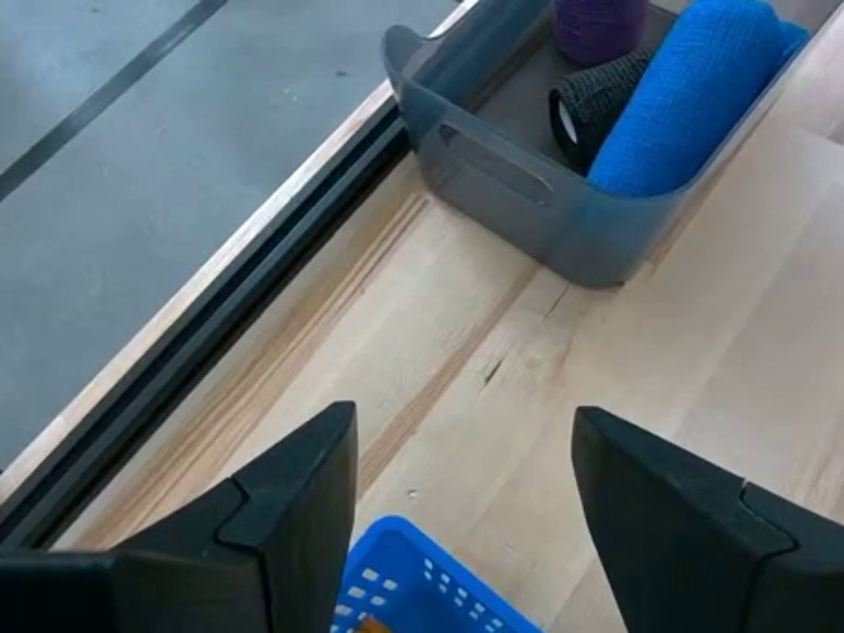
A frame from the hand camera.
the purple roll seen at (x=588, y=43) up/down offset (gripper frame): 3.7 inches up
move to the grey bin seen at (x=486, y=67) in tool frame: 1.2 inches to the right, 3.3 inches up and 10.3 inches forward
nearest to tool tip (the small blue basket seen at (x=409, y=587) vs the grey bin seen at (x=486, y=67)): The small blue basket
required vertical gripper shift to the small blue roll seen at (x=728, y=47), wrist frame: 3.3 inches up
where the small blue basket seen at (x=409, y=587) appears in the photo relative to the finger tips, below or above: Below
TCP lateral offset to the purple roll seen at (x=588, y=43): 3.2 inches to the right
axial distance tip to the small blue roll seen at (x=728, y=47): 6.4 inches
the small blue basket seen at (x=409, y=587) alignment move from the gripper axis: 0.4 inches to the left and 4.2 inches down
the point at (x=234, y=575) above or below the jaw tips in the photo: Below
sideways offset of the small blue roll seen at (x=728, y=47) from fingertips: 4.5 inches to the right
